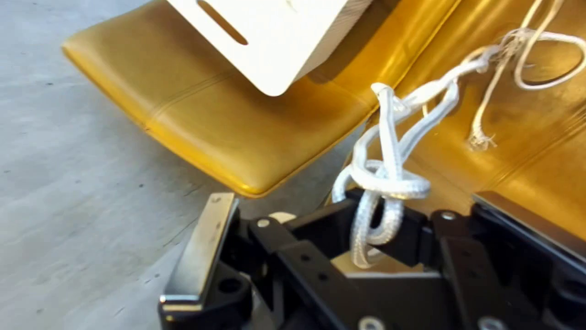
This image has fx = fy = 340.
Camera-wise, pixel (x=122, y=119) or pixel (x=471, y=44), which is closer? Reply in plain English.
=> That's pixel (x=471, y=44).
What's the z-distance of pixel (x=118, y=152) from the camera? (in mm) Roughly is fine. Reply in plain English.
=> Pixel (x=118, y=152) sits about 571 mm away.
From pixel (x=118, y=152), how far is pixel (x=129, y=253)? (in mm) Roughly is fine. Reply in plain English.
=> Best guess: 181 mm.
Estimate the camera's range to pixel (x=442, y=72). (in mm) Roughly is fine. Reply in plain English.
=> It's about 481 mm away.
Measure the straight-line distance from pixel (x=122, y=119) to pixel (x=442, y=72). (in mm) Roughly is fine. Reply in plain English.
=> 541 mm or so.
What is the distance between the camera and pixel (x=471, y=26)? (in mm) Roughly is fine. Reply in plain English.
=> Roughly 441 mm.
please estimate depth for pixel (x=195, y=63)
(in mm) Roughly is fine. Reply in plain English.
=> I'd say 506 mm.
